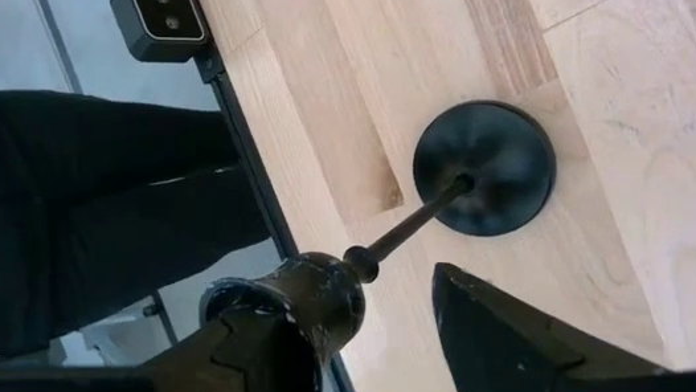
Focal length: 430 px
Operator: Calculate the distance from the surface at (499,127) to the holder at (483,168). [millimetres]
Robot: 20 mm
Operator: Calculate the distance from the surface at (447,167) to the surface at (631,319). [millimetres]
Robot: 108 mm
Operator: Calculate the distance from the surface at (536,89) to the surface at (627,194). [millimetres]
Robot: 60 mm
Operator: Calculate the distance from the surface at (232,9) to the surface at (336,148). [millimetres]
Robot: 116 mm
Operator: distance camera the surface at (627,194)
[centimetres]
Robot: 19.1 cm
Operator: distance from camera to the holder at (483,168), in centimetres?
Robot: 21.0 cm
